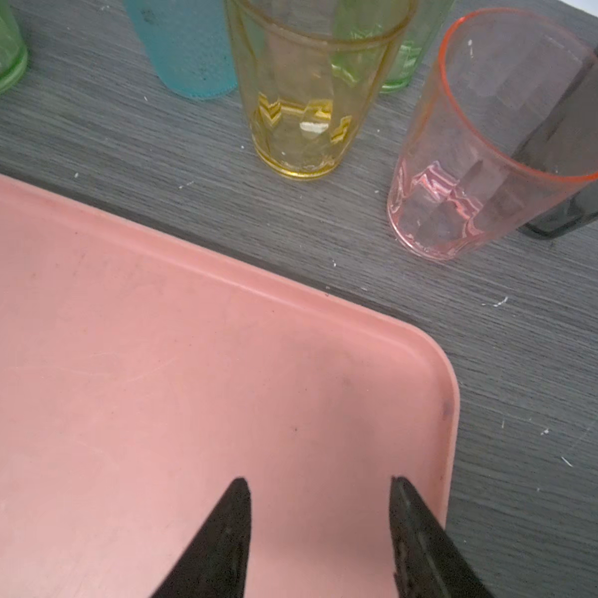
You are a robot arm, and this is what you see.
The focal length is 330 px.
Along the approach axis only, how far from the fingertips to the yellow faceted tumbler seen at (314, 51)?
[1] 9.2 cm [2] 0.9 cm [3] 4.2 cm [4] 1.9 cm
[1]
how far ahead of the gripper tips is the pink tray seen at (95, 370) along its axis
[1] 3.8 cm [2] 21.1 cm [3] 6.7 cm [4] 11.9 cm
[3]
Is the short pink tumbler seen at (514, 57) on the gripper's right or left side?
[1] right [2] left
[1]
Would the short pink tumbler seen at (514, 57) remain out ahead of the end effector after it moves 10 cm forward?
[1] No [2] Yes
[2]
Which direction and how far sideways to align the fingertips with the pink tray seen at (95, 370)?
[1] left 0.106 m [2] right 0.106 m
[1]
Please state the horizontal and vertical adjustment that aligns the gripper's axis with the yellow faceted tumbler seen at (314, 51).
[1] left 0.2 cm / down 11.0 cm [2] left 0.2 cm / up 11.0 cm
[2]
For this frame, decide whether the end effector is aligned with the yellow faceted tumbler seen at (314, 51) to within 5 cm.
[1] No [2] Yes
[1]
